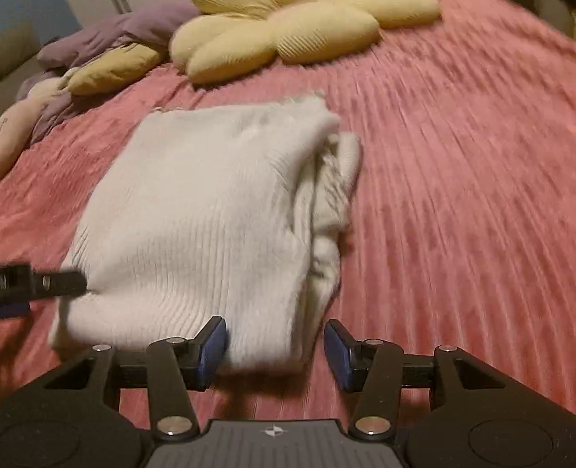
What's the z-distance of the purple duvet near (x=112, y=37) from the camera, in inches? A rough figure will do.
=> 33
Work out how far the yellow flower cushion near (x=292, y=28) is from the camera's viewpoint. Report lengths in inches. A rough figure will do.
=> 16
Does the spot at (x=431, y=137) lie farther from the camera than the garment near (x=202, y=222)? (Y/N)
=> Y
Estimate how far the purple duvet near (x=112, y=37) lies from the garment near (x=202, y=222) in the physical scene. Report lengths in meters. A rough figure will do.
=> 1.04
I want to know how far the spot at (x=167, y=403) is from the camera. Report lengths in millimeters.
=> 61
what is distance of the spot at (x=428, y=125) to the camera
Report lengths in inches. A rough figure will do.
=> 10
